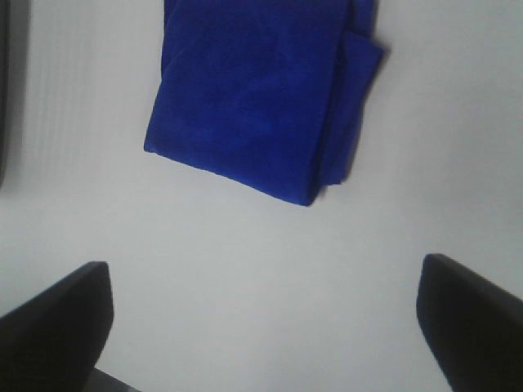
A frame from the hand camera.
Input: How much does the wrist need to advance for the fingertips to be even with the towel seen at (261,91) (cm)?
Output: 22.5 centimeters
